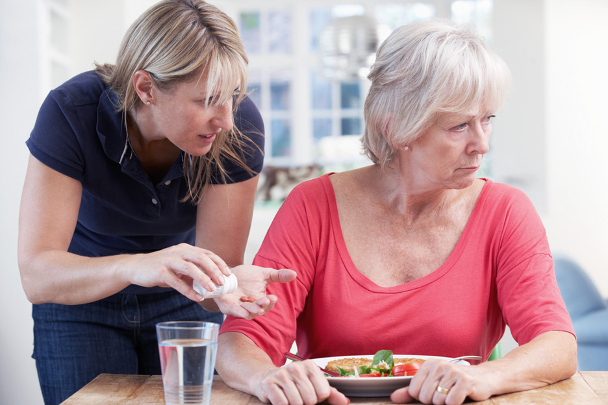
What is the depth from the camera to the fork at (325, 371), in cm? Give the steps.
Edge pixels: (284, 353), (338, 376)
True span parallel to the image plane ≈ 8.6 cm
Span in pixels = √((338 − 284)² + (376 − 353)²) = 59 px
Focal length ≈ 1320 px
Distance from the camera = focal length × true span ÷ span in pixels = 1320 × 8.6 ÷ 59 = 192.4 cm
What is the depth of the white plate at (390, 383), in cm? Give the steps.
Edge pixels: (312, 359), (449, 359)
True span parallel to the image plane ≈ 18.7 cm
Span in pixels = 449 − 312 = 137 px
Distance from the camera = focal length × true span ÷ span in pixels = 1320 × 18.7 ÷ 137 = 180.2 cm
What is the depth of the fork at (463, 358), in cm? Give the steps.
Edge pixels: (448, 360), (481, 357)
True span parallel to the image plane ≈ 4.7 cm
Span in pixels = √((481 − 448)² + (360 − 357)²) = 33 px
Distance from the camera = focal length × true span ÷ span in pixels = 1320 × 4.7 ÷ 33 = 188.0 cm
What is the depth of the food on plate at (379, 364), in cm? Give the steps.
Edge pixels: (326, 364), (423, 361)
True span parallel to the image plane ≈ 13.7 cm
Span in pixels = √((423 − 326)² + (364 − 361)²) = 97 px
Distance from the camera = focal length × true span ÷ span in pixels = 1320 × 13.7 ÷ 97 = 186.4 cm
